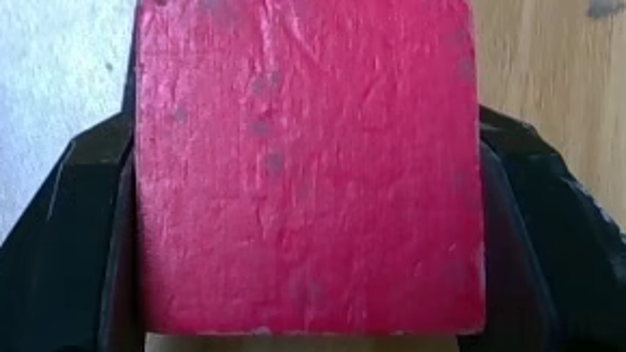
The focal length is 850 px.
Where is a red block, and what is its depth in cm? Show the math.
Position in the image: (311, 180)
Edge pixels: (137, 161), (478, 161)
Span in pixels = 478 - 137 = 341 px
Actual span ≈ 4.1 cm
Distance from the camera = focal length × actual span / span in pixels = 850 × 4.1 / 341 = 10.2 cm
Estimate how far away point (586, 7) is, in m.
0.15
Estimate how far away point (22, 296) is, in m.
0.09
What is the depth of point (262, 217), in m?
0.10
